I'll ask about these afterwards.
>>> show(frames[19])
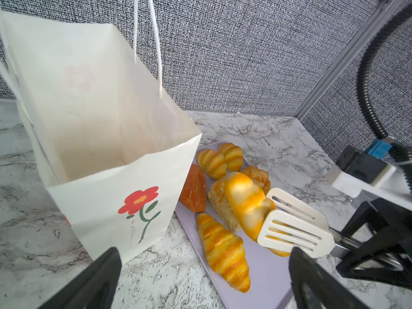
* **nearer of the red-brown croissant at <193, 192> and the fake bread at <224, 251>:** The fake bread
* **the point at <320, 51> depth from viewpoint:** 0.681 m
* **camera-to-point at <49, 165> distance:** 0.105 m
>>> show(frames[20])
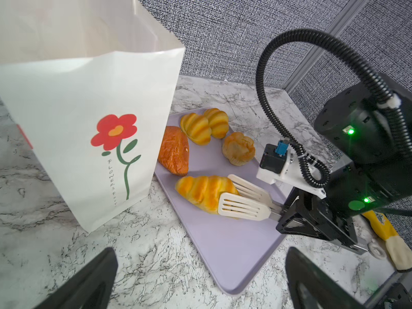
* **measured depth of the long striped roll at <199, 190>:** 0.305 m
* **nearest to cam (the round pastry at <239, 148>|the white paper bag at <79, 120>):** The white paper bag
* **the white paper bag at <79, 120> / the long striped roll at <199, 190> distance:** 0.224 m
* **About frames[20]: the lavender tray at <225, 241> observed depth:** 0.338 m
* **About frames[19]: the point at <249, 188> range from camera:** 0.230 m
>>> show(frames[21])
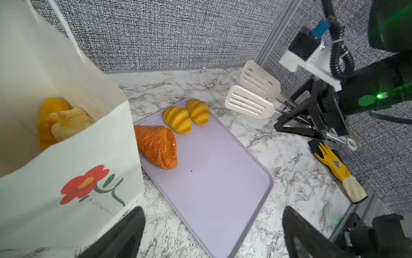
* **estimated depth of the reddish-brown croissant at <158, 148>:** 0.336 m
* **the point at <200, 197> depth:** 0.350 m
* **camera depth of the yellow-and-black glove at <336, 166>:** 0.532 m
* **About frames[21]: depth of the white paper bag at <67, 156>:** 0.097 m
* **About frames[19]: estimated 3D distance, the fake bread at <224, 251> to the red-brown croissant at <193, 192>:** 0.125 m
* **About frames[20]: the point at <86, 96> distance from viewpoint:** 0.100 m
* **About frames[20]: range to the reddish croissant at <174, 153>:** 0.358 m
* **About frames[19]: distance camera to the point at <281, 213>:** 0.211 m
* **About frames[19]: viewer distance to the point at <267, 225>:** 0.211 m
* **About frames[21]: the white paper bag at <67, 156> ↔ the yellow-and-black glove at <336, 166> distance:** 0.714 m
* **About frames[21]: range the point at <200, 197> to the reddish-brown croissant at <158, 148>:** 0.150 m
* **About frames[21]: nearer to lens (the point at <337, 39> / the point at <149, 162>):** The point at <337, 39>
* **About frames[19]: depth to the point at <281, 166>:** 0.594 m
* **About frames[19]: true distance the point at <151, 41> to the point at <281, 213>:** 0.507 m
